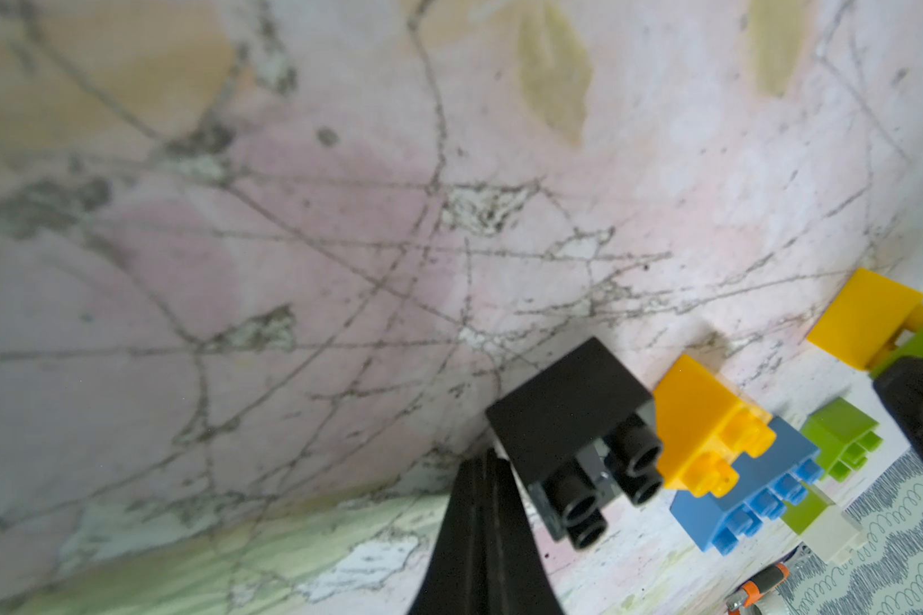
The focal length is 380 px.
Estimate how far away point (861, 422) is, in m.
0.207
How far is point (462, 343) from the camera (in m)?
0.073
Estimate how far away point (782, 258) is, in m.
0.113
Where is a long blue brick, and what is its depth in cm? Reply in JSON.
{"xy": [717, 520], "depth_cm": 15.4}
